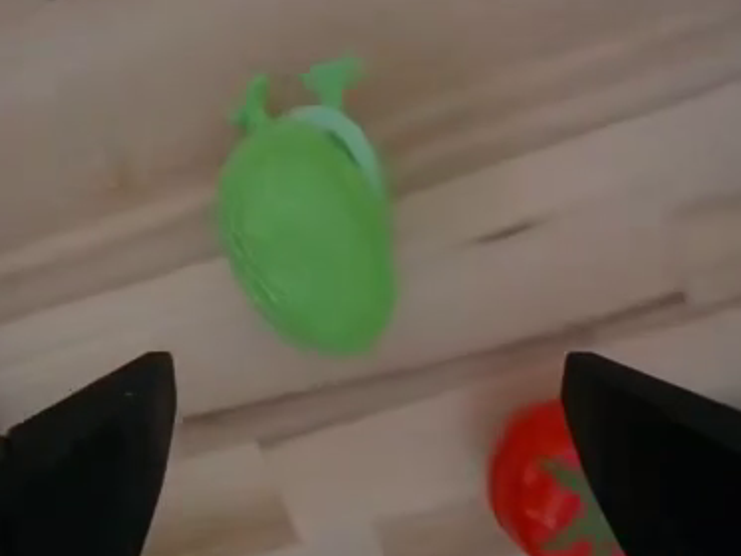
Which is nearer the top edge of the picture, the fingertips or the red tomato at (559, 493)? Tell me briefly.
The fingertips are nearer the top of the picture than the red tomato at (559, 493).

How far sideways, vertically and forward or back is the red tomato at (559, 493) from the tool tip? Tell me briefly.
The move is 6.1 cm to the right, 6.6 cm down and 5.7 cm forward.

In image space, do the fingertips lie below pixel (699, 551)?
No.

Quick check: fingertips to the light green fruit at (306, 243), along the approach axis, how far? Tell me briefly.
7.3 cm ahead.

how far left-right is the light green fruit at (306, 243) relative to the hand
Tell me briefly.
1.2 cm to the left or so.

